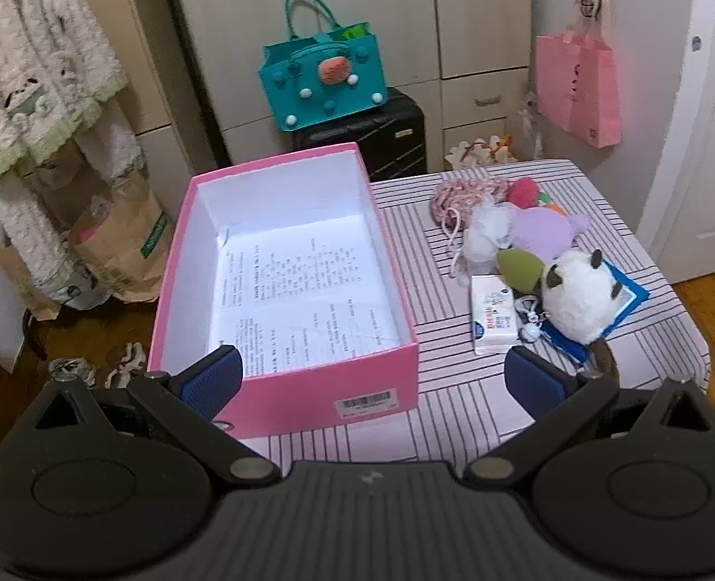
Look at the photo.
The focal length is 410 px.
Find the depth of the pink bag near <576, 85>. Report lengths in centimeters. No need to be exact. 89 cm
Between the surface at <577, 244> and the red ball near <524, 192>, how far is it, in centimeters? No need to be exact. 10 cm
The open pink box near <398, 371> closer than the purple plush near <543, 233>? Yep
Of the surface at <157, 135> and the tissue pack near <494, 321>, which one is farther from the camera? The surface at <157, 135>
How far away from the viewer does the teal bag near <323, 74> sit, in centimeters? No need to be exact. 87 cm
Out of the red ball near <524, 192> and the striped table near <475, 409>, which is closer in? The striped table
